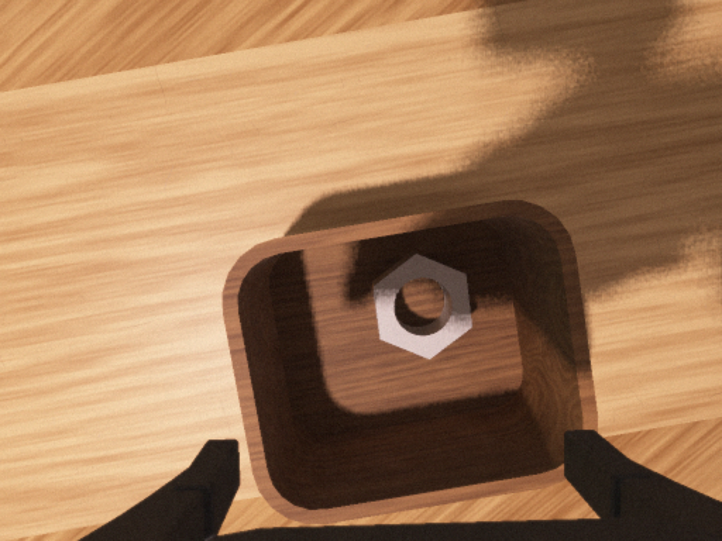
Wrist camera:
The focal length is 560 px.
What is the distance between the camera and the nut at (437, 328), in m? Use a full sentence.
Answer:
The nut at (437, 328) is at a depth of 0.236 m.
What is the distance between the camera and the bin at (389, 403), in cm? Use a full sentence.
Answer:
The bin at (389, 403) is at a depth of 25.5 cm.
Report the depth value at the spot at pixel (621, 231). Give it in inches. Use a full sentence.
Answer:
The camera sees the spot at pixel (621, 231) at a depth of 10.0 in.
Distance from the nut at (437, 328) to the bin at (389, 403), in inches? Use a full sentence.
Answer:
The Euclidean distance from the bin at (389, 403) to the nut at (437, 328) measures 1.8 in.
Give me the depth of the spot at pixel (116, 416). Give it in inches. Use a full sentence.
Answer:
Measured from the camera, the spot at pixel (116, 416) is 10.1 in away.
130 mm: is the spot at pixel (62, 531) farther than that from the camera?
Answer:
Yes
